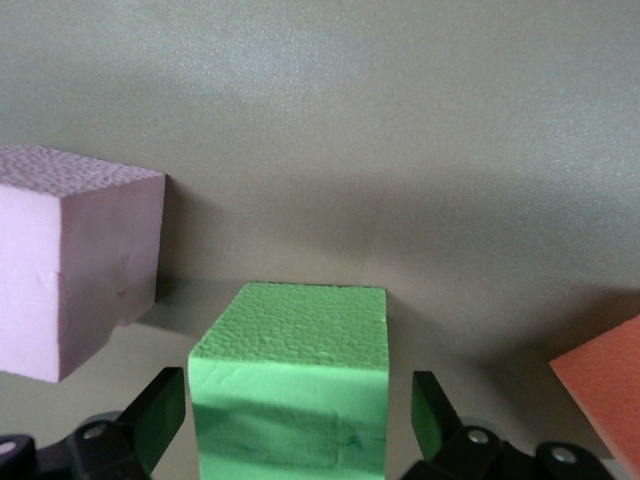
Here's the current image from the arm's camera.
how much up/down does the arm need to go, in the gripper frame, to face the loose pink block @ 75,259 straight on
Round it. Say it as you would aloud. Up: six centimetres
Self-check: in my camera frame, up or down to aim at the green block @ 291,385? Up
Looking at this frame, should the TCP go left to align with the loose pink block @ 75,259? Write 1 for yes and 0 for no. 1
Camera-to-green block @ 291,385 range? Round it. Say it as you would aloud. Eleven centimetres
